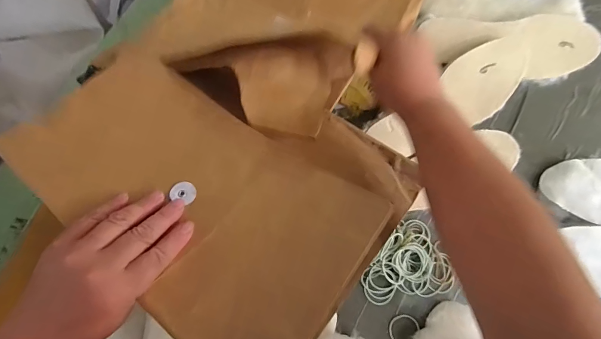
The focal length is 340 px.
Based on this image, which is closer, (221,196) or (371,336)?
(221,196)

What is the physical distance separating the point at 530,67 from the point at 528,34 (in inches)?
1.88

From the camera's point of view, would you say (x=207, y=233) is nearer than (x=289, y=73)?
Yes

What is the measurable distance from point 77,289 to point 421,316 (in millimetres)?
399

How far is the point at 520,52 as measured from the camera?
490mm

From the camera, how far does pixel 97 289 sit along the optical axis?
242 mm

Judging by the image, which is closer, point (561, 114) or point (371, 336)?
point (371, 336)

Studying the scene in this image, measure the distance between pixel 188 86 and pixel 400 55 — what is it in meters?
0.237

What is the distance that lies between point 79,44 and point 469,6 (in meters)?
0.796

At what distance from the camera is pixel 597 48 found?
0.507 meters

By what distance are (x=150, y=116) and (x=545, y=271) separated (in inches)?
15.19

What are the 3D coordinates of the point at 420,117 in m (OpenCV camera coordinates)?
(0.114, -0.049, 0.319)

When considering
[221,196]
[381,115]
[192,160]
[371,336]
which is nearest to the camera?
[221,196]

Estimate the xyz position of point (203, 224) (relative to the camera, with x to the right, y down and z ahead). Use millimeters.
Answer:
(-89, 50, 306)

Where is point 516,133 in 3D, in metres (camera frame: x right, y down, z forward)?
(0.324, -0.054, 0.505)

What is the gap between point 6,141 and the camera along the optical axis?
30.8cm

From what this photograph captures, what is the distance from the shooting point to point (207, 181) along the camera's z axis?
0.335 metres

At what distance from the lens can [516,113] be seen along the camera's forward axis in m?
0.518

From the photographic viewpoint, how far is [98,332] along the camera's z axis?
25.6 cm

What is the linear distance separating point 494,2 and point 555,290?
1.613ft

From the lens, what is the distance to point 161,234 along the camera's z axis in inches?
11.29

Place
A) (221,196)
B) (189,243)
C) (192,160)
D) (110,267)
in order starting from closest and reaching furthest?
1. (110,267)
2. (189,243)
3. (221,196)
4. (192,160)

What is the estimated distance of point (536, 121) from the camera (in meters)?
0.516
